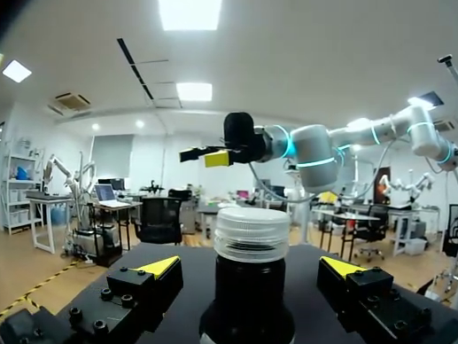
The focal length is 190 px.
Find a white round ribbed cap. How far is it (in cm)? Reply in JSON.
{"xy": [251, 235], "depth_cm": 7.9}
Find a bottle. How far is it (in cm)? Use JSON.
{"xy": [246, 330], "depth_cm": 7.4}
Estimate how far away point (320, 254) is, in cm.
58.4
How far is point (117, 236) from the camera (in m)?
2.120
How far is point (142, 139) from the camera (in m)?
3.839
